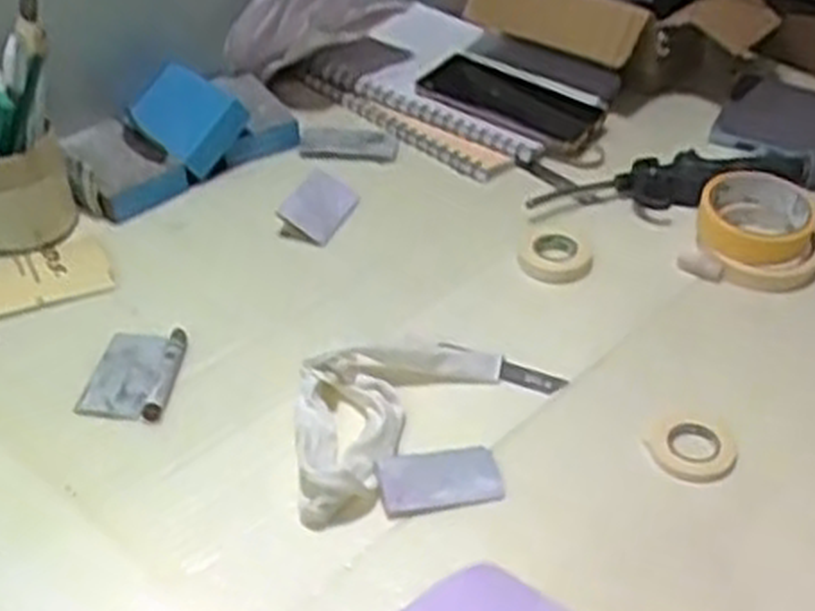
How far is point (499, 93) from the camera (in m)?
0.896
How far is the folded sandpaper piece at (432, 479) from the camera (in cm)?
63.9
